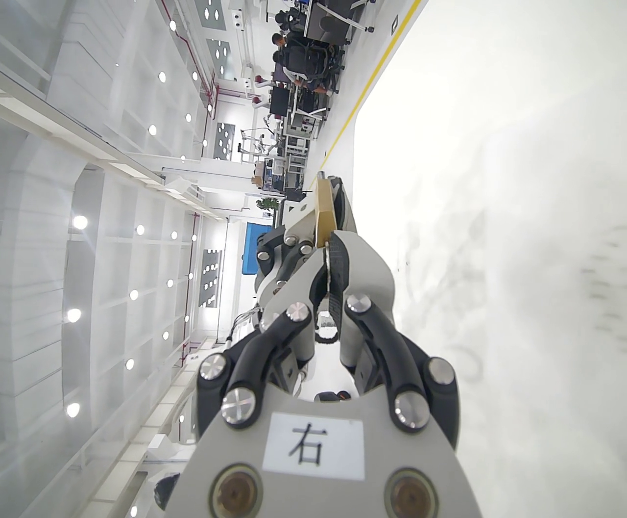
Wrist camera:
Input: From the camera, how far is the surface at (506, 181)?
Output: 16.8 cm
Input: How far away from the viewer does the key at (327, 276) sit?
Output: 11.7 cm
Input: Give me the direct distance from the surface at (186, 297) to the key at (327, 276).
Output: 643.4 cm
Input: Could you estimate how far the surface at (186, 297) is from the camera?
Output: 556.4 cm
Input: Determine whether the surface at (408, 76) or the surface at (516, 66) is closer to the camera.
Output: the surface at (516, 66)
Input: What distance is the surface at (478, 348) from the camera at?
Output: 18.6 cm
